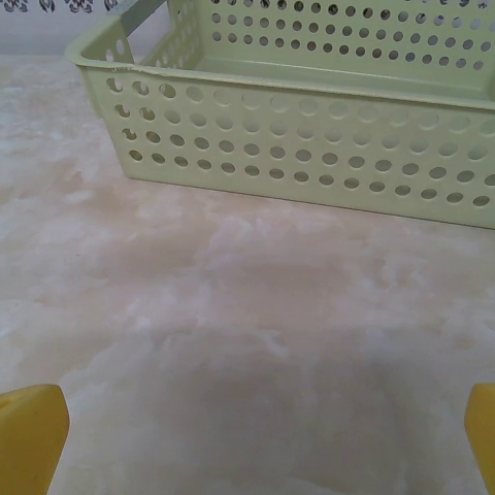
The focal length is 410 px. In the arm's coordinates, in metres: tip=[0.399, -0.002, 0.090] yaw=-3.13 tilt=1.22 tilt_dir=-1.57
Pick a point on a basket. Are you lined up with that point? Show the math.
Basket: at (414, 107)
Spot straight below the gripper: (265, 494)
Error right in the image ≈ 0.073 m
Error up in the image ≈ 0.147 m
Image right, in the arm's axes = (cos(yaw), sin(yaw)) = (cos(-3.13), sin(-3.13)) = (-1.000, -0.012)
Image up, in the arm's axes = (-sin(yaw), cos(yaw)) = (0.012, -1.000)
Move = error right × image right + error up × image up = 0.073 × (-1.000, -0.012) + 0.147 × (0.012, -1.000) = (-0.071, -0.148) m
Goal = tip + move = (0.399, -0.002) + (-0.071, -0.148) = (0.328, -0.150) m
Distance to move = √((-0.071)² + (-0.148)²) = 0.164 m
Lined up (within 0.02 m)? 0.164 ≥ 0.02, so no
